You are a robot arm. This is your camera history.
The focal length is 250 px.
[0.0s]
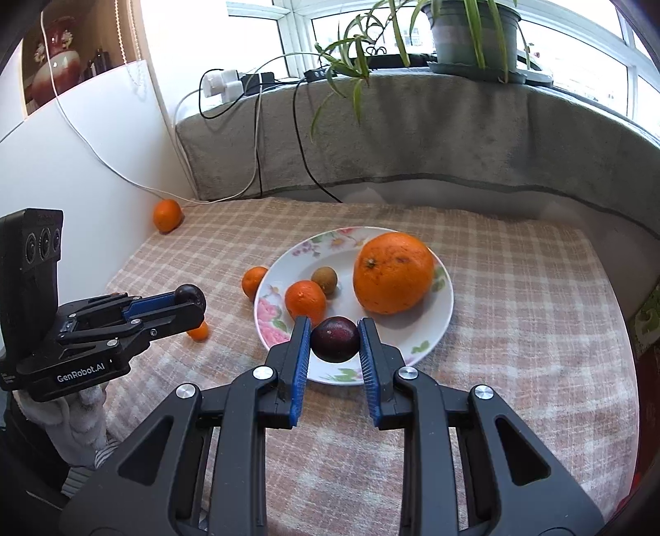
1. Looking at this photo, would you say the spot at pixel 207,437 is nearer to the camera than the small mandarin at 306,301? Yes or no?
Yes.
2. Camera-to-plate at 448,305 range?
Seen from the camera, the plate at 448,305 lies at a depth of 19.1 cm.
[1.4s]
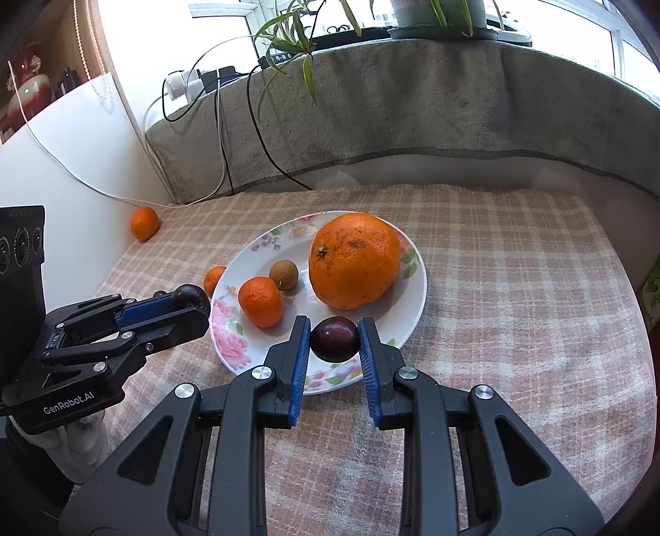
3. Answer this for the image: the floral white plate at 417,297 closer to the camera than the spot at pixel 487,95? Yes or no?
Yes.
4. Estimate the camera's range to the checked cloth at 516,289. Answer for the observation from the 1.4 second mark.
The depth of the checked cloth at 516,289 is 17.5 cm.
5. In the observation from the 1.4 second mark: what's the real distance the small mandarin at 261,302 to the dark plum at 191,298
Straight-line distance, the small mandarin at 261,302 to the dark plum at 191,298: 6.1 cm.
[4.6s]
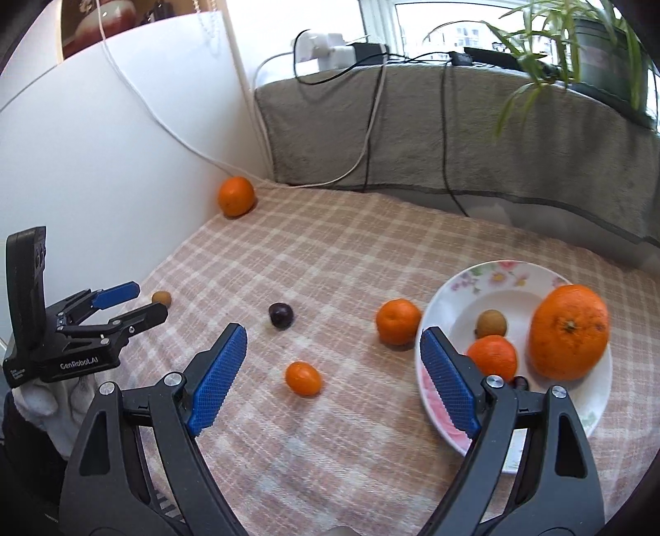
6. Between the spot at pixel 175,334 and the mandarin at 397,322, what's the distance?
The spot at pixel 175,334 and the mandarin at 397,322 are 23.4 cm apart.
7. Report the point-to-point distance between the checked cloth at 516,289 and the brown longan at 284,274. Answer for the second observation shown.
Measured point to point, the checked cloth at 516,289 and the brown longan at 284,274 are 20.5 cm apart.
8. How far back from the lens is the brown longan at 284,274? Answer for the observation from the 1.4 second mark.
The brown longan at 284,274 has a depth from the camera of 21.9 cm.
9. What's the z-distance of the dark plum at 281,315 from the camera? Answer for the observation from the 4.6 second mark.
Measured from the camera, the dark plum at 281,315 is 22.5 cm away.
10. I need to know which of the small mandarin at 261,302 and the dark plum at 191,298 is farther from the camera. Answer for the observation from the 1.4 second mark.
Comparing the small mandarin at 261,302 with the dark plum at 191,298, the object at greater depth is the small mandarin.
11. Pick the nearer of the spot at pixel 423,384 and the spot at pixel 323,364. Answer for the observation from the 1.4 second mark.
For the spot at pixel 423,384 versus the spot at pixel 323,364, closer to the camera is the spot at pixel 423,384.
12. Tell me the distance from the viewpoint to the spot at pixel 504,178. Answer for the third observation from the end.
Relative to the camera, the spot at pixel 504,178 sits at a depth of 25.3 cm.
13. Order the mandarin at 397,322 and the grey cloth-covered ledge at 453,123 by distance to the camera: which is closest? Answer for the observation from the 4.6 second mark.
Comparing the mandarin at 397,322 and the grey cloth-covered ledge at 453,123, the smaller distance from the camera belongs to the mandarin.
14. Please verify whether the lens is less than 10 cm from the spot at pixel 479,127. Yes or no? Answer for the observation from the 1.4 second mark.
No.
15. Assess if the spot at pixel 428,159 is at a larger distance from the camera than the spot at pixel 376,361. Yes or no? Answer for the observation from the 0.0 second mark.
Yes.
